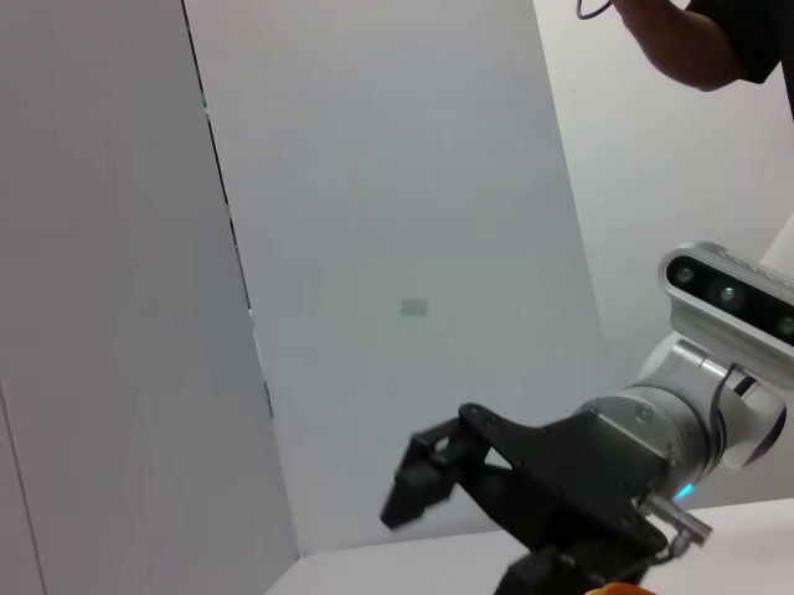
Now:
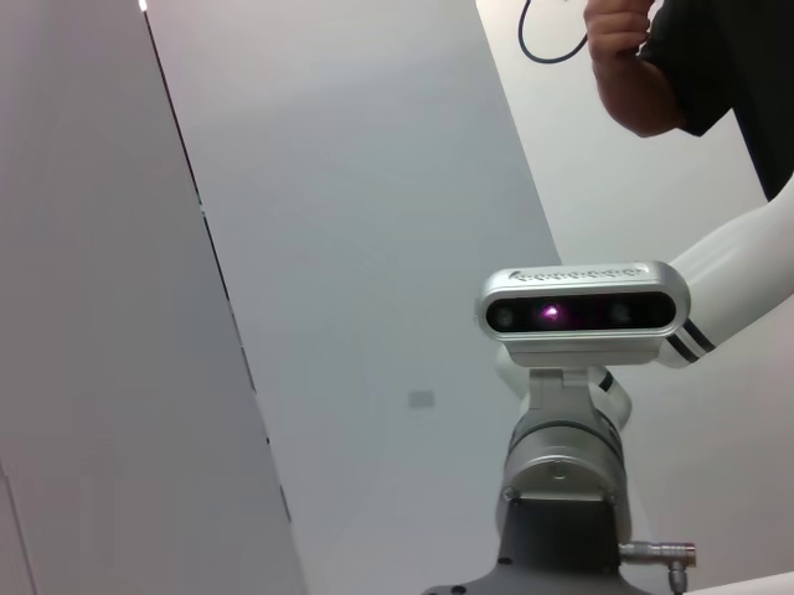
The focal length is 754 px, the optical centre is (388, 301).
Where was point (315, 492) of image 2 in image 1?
[300, 393]
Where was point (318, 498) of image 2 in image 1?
[302, 400]
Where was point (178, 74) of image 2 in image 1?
out of view
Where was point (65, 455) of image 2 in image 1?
[52, 331]
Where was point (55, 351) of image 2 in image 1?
[45, 225]
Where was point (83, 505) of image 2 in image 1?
[70, 383]
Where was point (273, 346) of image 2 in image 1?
[267, 245]
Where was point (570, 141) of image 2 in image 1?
[583, 62]
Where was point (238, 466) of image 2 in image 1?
[226, 361]
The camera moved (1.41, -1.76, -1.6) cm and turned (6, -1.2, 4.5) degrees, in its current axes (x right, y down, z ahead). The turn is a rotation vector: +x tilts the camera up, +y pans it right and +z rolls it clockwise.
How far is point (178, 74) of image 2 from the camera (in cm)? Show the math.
Same point in image 1: out of view, so can't triangulate
Depth by eye ≈ 102.1 cm
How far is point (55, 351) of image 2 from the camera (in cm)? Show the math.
Same point in image 1: (45, 225)
Lens distortion: small
Without the rotation = (45, 225) rotated by (-6, 1.2, -4.5) degrees = (63, 331)
Shift in y = 331 − 351 = -20 px
Pixels from centre = 331 − 301 = 30 px
Depth = (focal length × move down − pixels from centre × move ahead) / shift = (754 × (-1.76) − 30 × (-1.6)) / (-20) = (-1327.04 − (-48)) / (-20) = -1279.04 / (-20) = 64.0 cm
